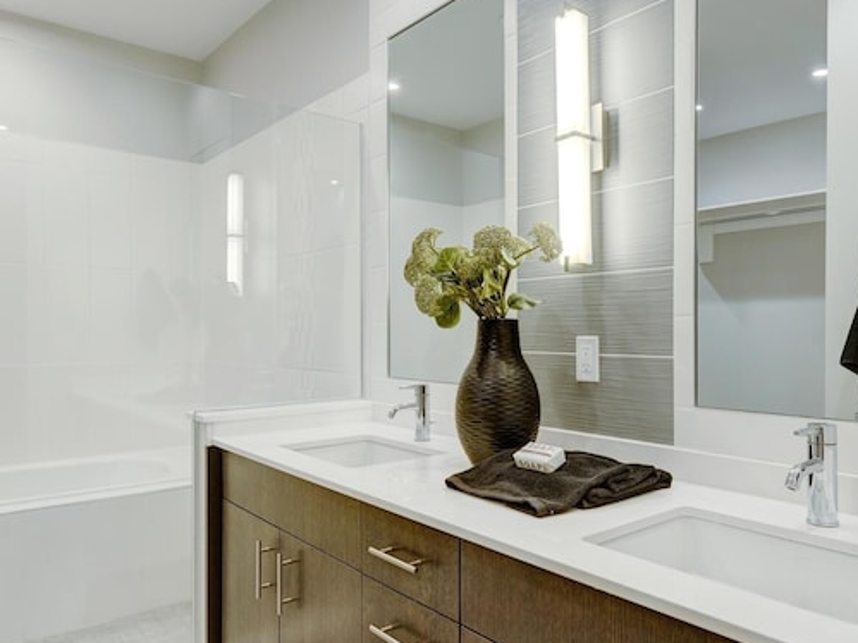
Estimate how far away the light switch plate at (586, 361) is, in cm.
158.7
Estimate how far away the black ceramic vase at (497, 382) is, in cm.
150.6
